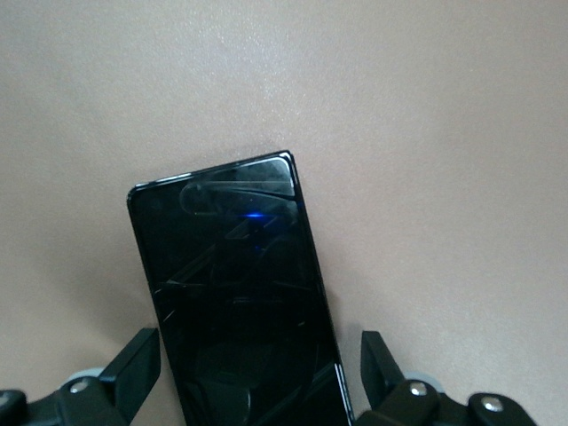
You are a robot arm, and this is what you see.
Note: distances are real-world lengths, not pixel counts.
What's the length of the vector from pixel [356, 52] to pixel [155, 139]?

9.7 centimetres

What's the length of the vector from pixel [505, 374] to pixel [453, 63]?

15.5 centimetres

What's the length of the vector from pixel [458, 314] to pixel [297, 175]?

10.6 centimetres

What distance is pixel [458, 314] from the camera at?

16.8 centimetres

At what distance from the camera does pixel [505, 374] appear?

17.2 centimetres

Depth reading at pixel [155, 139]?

14.9 centimetres

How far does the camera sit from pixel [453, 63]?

15.8 centimetres

